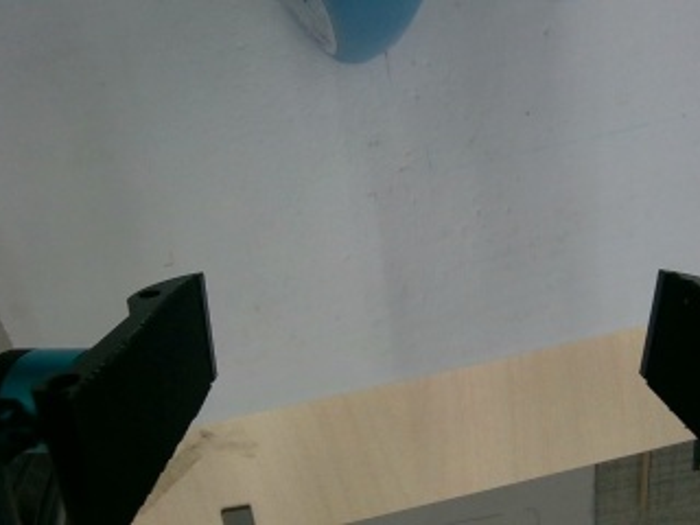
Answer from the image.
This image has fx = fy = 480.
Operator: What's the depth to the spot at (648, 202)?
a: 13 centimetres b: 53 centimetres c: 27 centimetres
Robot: c
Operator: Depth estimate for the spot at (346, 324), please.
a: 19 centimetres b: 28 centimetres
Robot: b
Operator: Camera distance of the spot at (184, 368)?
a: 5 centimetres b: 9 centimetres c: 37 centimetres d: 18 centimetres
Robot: b
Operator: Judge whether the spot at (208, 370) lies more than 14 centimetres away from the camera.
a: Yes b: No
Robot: b
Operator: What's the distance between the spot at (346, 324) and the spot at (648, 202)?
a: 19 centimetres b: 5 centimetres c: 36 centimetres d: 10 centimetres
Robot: a
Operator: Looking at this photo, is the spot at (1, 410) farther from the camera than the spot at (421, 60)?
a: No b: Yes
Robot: a
